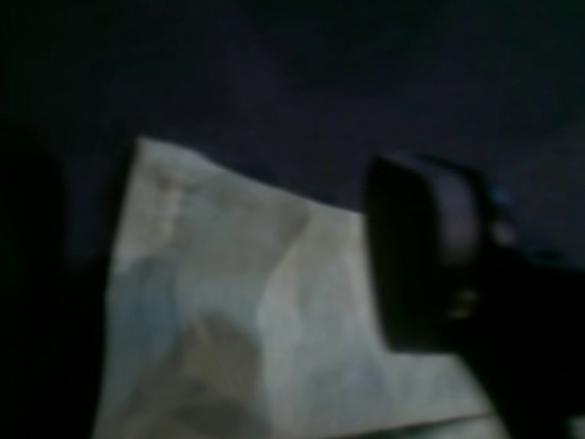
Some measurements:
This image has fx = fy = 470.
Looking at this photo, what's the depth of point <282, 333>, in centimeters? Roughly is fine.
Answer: 15 centimeters
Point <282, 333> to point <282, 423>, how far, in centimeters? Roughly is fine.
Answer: 3 centimeters
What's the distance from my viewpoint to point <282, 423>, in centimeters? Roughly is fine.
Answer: 15 centimeters
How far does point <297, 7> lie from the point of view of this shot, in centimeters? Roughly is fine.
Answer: 14 centimeters
